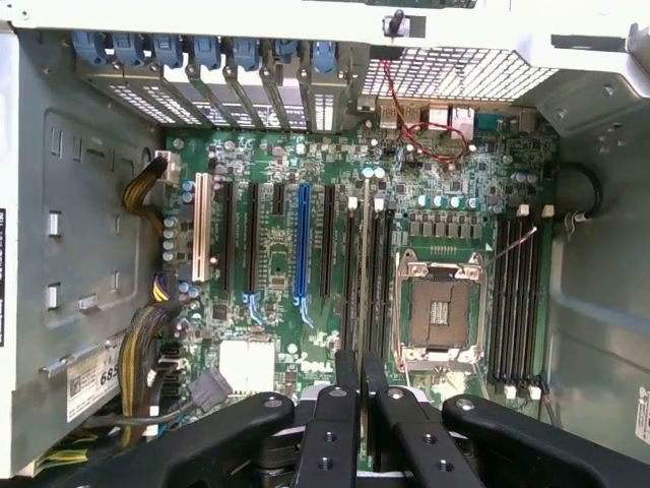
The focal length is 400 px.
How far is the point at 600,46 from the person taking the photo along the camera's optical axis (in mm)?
192

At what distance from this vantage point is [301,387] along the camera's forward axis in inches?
13.06

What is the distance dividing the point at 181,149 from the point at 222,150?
0.110ft

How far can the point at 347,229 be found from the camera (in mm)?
324

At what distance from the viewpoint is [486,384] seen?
33.2cm

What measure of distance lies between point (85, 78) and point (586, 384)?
379mm

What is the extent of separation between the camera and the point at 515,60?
0.711ft

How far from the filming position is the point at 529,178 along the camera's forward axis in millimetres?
318

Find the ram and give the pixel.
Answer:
(364, 269)

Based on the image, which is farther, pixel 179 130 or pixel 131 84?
pixel 179 130

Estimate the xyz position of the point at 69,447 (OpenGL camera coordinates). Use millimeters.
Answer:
(-170, -133, -264)

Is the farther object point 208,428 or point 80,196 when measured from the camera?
point 80,196

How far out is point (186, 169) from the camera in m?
0.323

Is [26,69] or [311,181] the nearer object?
[26,69]

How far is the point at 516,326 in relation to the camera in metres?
0.330

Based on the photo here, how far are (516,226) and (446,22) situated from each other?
0.202m

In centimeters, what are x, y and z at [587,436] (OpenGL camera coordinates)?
(18.7, -13.3, -28.1)

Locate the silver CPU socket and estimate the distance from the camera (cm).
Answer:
[439, 309], 32.9 cm

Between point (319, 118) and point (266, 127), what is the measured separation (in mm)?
56
